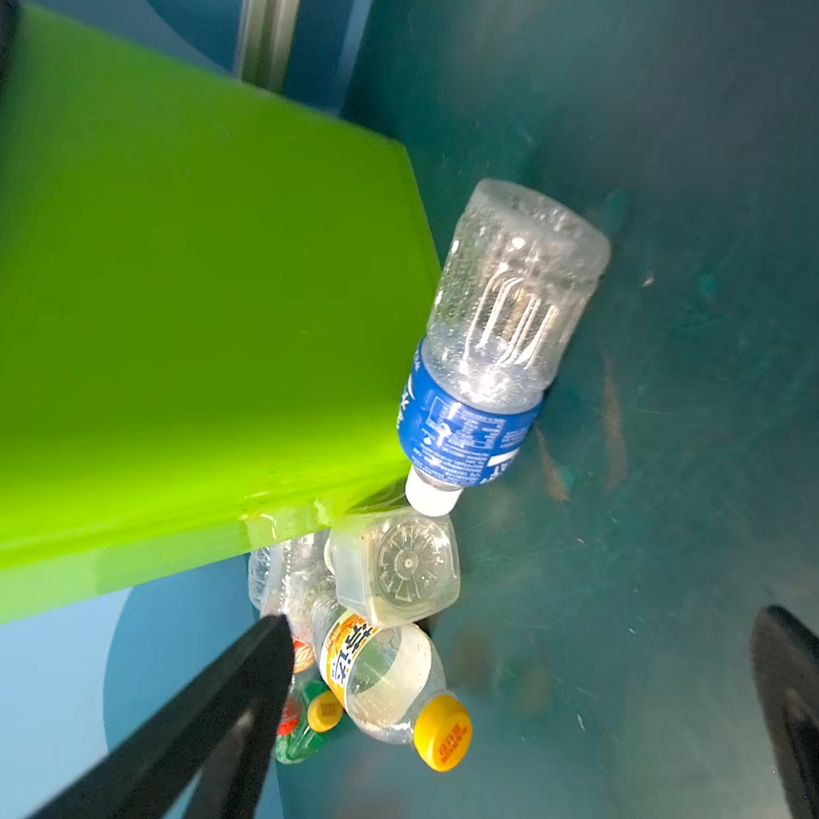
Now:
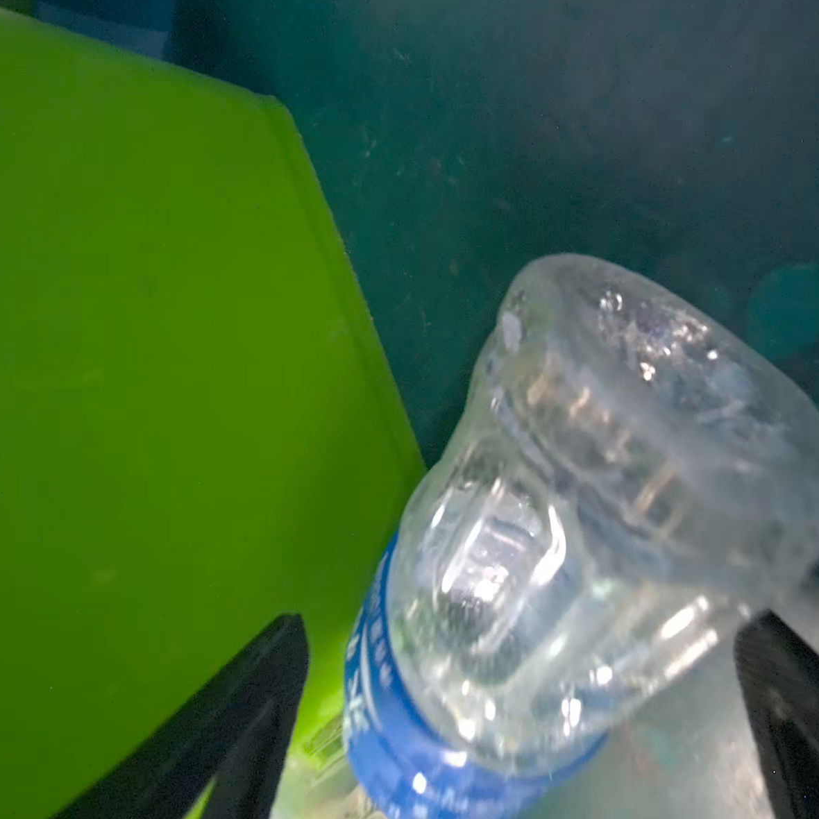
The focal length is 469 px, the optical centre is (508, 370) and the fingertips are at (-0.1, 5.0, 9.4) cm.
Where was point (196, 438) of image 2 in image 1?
[342, 288]
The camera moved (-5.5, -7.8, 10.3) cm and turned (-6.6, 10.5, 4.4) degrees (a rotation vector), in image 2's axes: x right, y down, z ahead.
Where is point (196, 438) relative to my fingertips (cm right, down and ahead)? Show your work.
Match in image 1: (342, 288)
Lens distortion: small
Corrected for the turn = (342, 288) rotated by (6.6, -10.5, -4.4) degrees = (222, 239)
Disparity in y = 239 - 438 = -199 px
Pixels from centre = 239 - 370 = -131 px
Depth = (focal length * move down - pixels from centre * move ahead) / disparity = (469 * (-7.8) - (-131) * 10.3) / (-199) = (-3658.2 - (-1349.3)) / (-199) = -2308.9 / (-199) = 11.6 cm
Right of the camera = (x - centre x) * depth / focal length = (196 - 508) * 11.6 / 469 = -7.7 cm
Down from the camera = (y - centre y) * depth / focal length = (438 - 370) * 11.6 / 469 = 1.7 cm
From the fingertips = (right, down, depth) - fingertips = (-7.7, 1.7, 11.6) - (-0.1, 5.0, 9.4) = (-7.6, -3.3, 2.2) cm
Between the fingers? no
